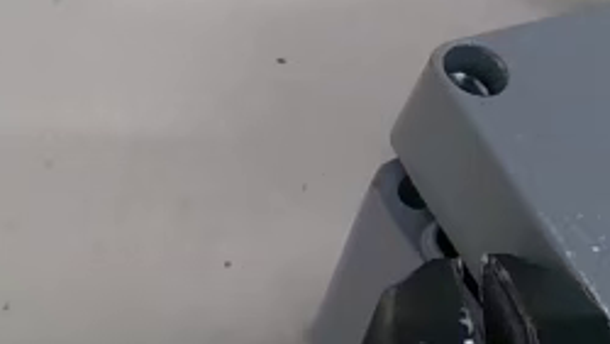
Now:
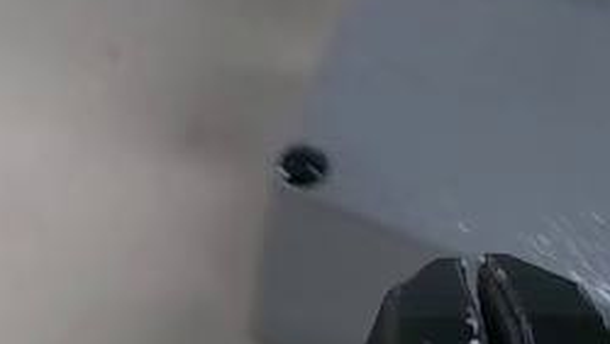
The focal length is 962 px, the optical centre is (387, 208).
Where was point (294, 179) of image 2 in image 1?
moved
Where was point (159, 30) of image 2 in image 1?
[332, 34]
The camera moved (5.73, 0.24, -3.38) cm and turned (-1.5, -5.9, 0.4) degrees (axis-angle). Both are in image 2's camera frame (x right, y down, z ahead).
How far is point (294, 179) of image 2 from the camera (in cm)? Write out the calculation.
Match in image 1: it moved, so can't triangulate
Depth by eye ≈ 13.6 cm
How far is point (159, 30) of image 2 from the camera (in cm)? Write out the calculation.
Match in image 1: (332, 34)
Lens distortion: small
With the camera's turn undone = (332, 34) rotated by (1.5, 5.9, -0.4) degrees = (430, 8)
Parallax in x = 430 - 159 = 271 px
Pixels from centre = 430 - 387 = 43 px
Depth = (focal length × move right - pixels from centre × move ahead) / parallax = (962 × 5.73 - 43 × (-3.38)) / 271 = (5512.26 - (-145.34)) / 271 = 5657.6 / 271 = 20.9 cm
